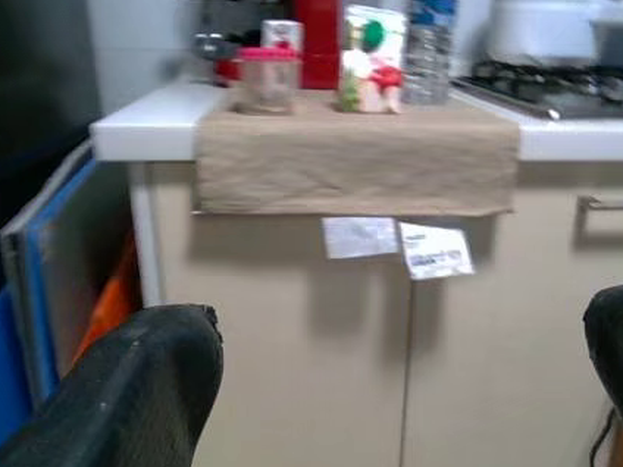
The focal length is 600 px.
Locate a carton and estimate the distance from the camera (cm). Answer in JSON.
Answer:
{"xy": [372, 59], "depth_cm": 64.0}

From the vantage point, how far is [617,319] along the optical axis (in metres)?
0.089

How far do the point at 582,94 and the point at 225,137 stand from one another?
453 millimetres

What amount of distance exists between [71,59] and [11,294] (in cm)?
45.6

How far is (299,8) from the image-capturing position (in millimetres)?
853

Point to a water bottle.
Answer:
(431, 16)

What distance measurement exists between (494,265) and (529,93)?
25.8cm

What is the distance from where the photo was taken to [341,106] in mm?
656

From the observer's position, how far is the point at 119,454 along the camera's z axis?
2.59 inches

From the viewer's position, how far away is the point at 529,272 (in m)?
0.660

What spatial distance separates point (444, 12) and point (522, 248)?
29.5 centimetres

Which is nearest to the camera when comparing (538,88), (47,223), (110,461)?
(110,461)

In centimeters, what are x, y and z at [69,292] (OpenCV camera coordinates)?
(-23.6, 5.9, 60.3)

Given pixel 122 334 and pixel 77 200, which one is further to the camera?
pixel 77 200

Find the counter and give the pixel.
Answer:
[617,137]

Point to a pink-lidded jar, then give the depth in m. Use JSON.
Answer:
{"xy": [266, 75], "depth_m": 0.616}

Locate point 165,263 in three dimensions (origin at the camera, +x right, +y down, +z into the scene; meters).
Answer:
(-0.150, 0.032, 0.632)

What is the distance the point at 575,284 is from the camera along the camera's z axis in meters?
0.668

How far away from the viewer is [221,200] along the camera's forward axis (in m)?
0.583

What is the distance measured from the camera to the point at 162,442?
79 mm

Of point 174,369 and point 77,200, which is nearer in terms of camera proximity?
point 174,369
